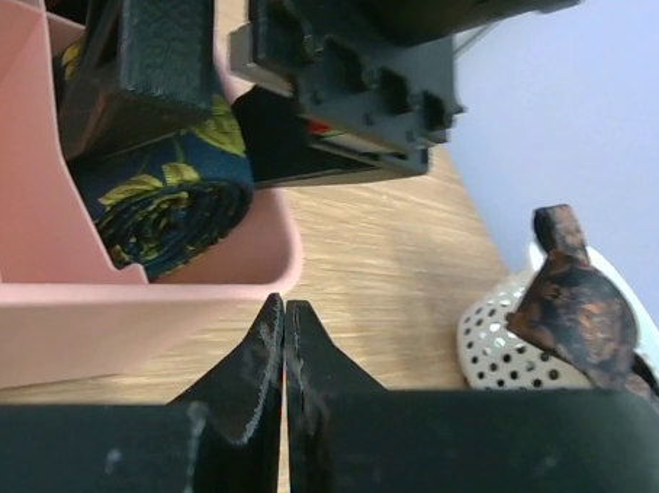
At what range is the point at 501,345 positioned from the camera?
0.377 meters

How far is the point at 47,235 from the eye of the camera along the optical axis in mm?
182

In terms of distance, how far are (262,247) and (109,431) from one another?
0.170m

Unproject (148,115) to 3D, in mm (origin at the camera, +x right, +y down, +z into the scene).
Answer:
(-43, -31, 132)

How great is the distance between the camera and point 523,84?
2.121 ft

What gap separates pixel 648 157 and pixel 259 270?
0.498 m

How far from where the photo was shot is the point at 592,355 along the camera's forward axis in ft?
0.966

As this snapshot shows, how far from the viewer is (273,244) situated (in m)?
0.200

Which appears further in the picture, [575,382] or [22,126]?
[575,382]

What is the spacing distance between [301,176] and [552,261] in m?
0.186

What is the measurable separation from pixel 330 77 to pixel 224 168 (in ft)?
0.182

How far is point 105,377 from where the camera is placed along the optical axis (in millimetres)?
212

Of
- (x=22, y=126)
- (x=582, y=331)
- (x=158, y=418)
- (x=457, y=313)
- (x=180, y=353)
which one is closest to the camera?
(x=158, y=418)

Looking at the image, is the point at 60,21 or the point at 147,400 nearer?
the point at 60,21

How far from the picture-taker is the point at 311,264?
0.347 meters

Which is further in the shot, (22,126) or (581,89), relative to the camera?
(581,89)

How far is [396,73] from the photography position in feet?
0.480

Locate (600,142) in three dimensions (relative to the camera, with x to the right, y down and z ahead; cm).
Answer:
(27.4, -10.5, 58.9)

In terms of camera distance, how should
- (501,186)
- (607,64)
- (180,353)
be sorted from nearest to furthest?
(180,353)
(607,64)
(501,186)

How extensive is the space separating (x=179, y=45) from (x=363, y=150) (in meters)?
0.061

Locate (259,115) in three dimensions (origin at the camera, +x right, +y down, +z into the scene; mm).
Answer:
(-25, -46, 197)

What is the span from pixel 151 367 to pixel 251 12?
15.9 cm

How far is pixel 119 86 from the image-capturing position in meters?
0.118
